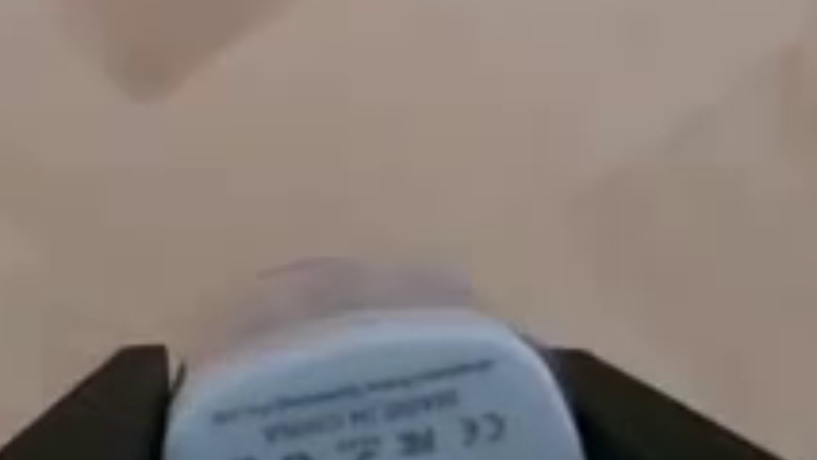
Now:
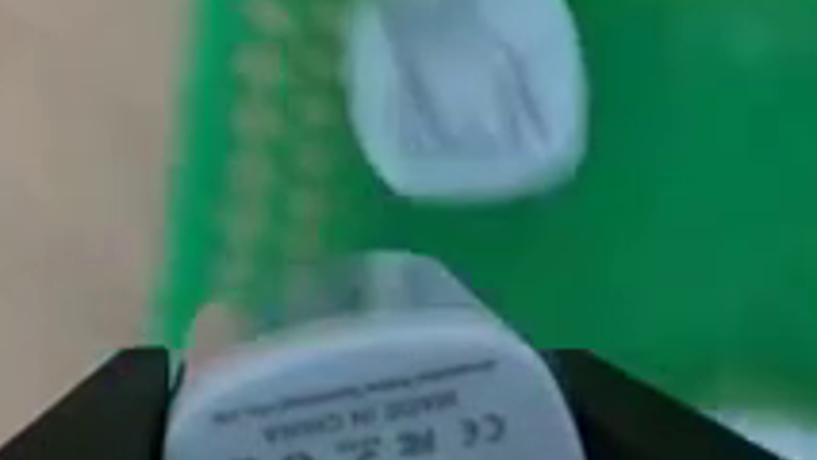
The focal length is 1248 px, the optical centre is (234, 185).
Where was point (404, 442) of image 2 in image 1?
moved
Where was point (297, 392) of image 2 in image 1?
moved
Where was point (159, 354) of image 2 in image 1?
on the gripper
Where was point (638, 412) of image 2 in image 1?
on the gripper
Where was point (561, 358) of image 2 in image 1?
on the gripper
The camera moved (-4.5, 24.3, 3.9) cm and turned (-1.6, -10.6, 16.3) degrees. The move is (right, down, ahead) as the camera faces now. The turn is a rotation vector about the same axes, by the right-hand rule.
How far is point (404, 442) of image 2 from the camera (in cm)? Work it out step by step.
Match in image 1: it moved, so can't triangulate
Estimated depth ≈ 8.1 cm
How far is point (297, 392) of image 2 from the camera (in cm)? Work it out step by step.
Match in image 1: it moved, so can't triangulate
Estimated depth ≈ 8.1 cm
